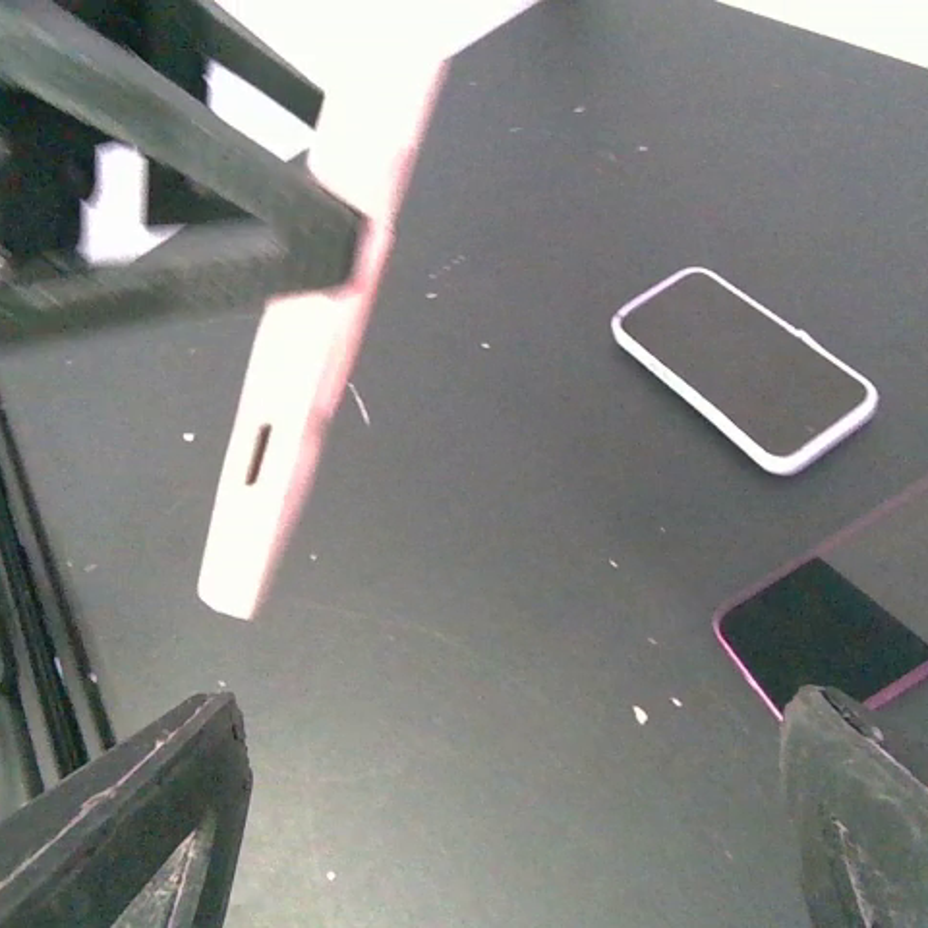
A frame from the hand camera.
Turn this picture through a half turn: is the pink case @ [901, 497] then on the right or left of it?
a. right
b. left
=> b
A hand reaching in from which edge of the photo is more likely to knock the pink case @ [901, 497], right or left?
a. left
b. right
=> b
